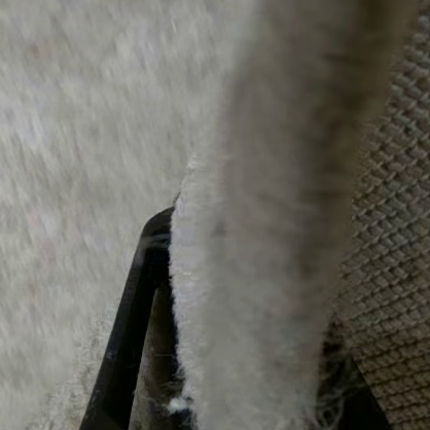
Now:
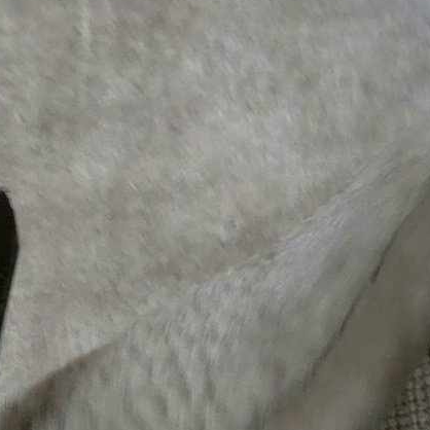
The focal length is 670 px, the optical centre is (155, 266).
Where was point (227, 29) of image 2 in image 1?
out of view
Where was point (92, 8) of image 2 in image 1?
out of view
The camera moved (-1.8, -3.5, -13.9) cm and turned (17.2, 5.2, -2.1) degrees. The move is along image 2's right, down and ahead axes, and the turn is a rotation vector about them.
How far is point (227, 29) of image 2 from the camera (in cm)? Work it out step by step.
Match in image 1: out of view, so can't triangulate
Depth ≈ 28.0 cm
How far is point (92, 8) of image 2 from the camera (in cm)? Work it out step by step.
Match in image 1: out of view, so can't triangulate
Depth ≈ 29.4 cm
